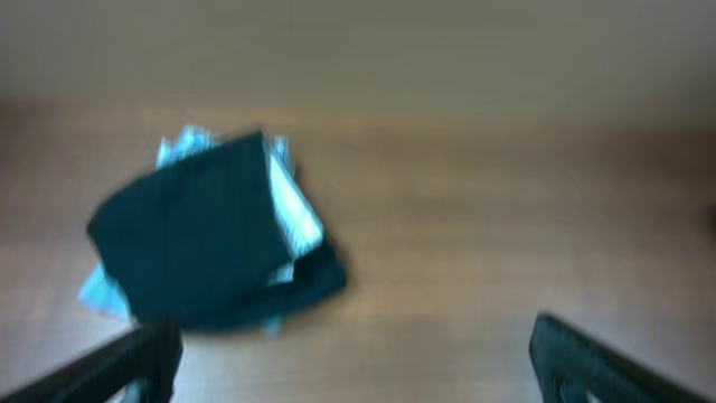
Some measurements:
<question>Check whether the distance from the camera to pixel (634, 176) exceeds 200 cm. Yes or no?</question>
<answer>no</answer>
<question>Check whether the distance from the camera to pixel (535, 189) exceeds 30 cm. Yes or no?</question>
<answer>yes</answer>
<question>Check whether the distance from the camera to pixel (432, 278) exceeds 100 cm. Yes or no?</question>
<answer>no</answer>
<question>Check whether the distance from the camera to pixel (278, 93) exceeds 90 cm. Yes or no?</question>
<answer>no</answer>
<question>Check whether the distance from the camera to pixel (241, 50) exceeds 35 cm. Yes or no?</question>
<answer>yes</answer>
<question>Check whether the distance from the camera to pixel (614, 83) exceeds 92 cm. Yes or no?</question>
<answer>no</answer>
